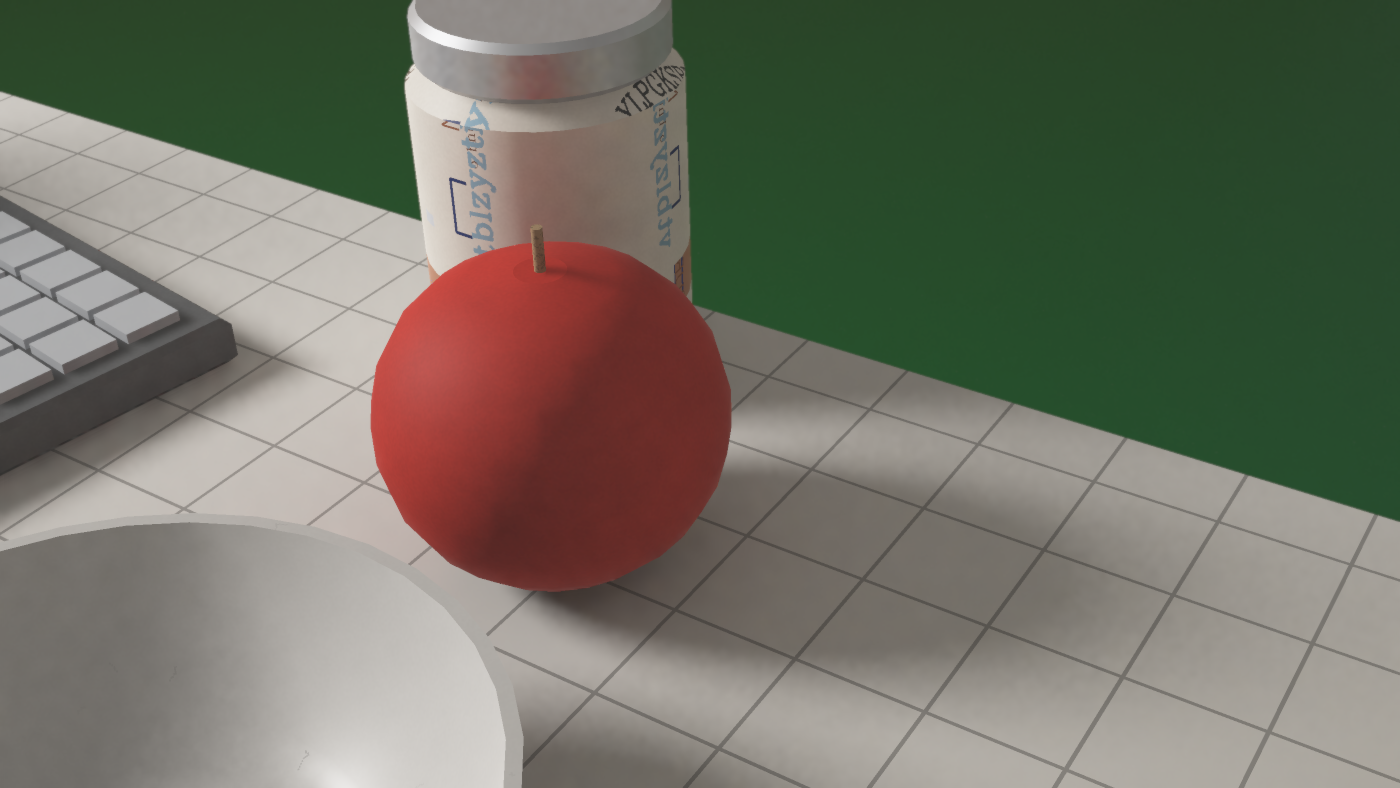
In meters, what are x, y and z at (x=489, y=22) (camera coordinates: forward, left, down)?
(0.400, 0.050, -0.088)

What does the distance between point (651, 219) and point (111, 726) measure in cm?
17.5

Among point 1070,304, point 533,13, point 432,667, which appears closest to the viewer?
point 432,667

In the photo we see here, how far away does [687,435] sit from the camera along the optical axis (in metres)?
0.349

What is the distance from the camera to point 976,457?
41.9cm

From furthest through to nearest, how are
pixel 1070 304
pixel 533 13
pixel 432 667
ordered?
pixel 1070 304
pixel 533 13
pixel 432 667

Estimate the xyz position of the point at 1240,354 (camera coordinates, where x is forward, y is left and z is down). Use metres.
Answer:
(2.197, -0.706, -0.052)

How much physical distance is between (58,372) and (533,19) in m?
0.155

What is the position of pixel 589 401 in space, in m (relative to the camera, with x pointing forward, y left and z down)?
(0.336, 0.022, 0.002)

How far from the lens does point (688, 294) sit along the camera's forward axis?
1.484ft

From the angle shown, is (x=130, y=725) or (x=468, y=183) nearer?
(x=130, y=725)

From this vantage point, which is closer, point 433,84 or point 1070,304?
point 433,84

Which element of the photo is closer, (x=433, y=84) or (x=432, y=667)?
(x=432, y=667)

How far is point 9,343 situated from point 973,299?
77.72 inches

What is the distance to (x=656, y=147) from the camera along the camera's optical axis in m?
0.413

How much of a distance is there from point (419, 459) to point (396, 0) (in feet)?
10.378

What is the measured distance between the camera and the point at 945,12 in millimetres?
3231

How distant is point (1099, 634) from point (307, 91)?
2.801m

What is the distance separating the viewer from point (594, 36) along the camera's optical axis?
0.391 metres

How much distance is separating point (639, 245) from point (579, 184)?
2.6cm

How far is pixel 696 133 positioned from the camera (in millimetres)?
2802

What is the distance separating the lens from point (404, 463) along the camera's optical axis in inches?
13.70

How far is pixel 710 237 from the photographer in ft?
8.197
